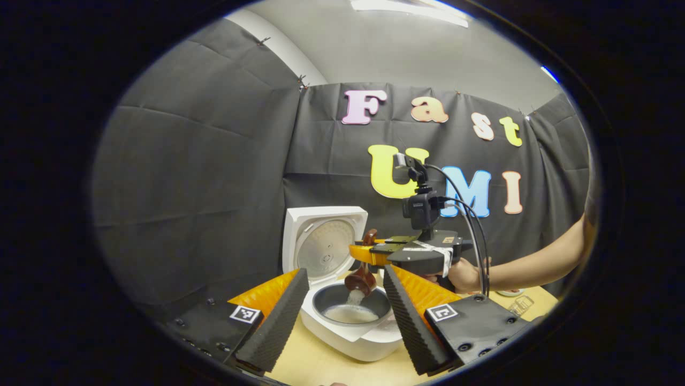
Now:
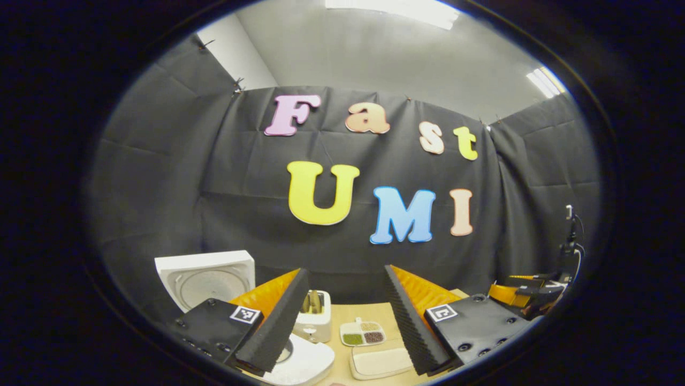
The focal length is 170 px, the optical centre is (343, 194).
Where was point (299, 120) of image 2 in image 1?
[372, 111]
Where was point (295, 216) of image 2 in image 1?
[376, 191]
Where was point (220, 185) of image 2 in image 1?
[303, 166]
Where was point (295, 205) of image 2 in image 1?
[377, 181]
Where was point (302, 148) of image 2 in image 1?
[377, 134]
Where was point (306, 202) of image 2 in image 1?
[386, 179]
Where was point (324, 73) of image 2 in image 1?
[371, 69]
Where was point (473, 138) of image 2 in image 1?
[516, 127]
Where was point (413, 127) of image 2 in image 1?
[467, 117]
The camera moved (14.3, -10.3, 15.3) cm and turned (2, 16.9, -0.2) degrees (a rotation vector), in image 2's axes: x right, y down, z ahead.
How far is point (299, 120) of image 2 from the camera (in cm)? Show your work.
Same point in image 1: (372, 111)
Lens distortion: too large to triangulate
Depth ≈ 86.2 cm
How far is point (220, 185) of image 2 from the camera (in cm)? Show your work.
Same point in image 1: (303, 166)
Lens distortion: too large to triangulate
Depth ≈ 75.9 cm
